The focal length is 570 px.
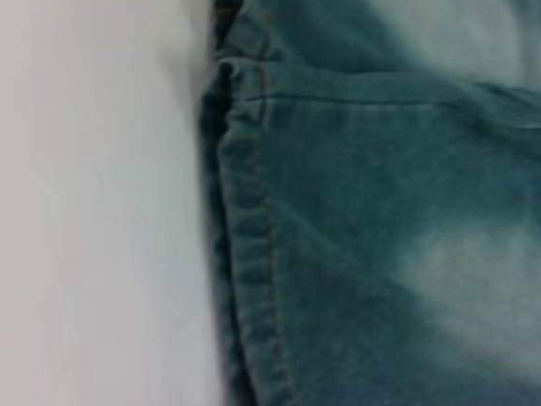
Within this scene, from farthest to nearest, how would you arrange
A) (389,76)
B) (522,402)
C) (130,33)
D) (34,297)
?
(522,402) > (389,76) > (130,33) > (34,297)

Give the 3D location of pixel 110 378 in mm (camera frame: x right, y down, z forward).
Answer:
(-49, 53, 174)

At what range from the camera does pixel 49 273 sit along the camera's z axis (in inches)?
6.70

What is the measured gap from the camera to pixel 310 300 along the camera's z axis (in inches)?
8.83

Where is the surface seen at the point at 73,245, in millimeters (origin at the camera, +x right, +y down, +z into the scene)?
(-60, 13, 176)

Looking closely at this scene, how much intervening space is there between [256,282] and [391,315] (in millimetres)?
71

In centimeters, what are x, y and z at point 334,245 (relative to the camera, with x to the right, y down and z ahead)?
(2.6, 1.8, 23.9)

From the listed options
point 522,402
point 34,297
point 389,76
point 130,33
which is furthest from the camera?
point 522,402

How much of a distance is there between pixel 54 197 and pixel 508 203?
24.7cm

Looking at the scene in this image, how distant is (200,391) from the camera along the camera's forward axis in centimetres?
19.1

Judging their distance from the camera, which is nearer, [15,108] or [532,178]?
[15,108]

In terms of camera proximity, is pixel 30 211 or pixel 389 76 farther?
pixel 389 76

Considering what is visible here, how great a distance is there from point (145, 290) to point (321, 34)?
143 millimetres

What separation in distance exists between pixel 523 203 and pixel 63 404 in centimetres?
26.9

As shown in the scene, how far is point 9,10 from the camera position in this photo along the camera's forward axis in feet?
0.592

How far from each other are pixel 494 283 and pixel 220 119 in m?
0.177

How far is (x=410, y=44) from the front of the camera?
304 mm

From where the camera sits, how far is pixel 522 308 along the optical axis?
31.4 centimetres

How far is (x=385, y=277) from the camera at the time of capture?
0.832 feet

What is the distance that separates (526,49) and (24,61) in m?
0.313

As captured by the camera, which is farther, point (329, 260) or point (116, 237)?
point (329, 260)

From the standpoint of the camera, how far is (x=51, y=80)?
184 millimetres

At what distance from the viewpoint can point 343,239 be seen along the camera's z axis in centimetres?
24.4
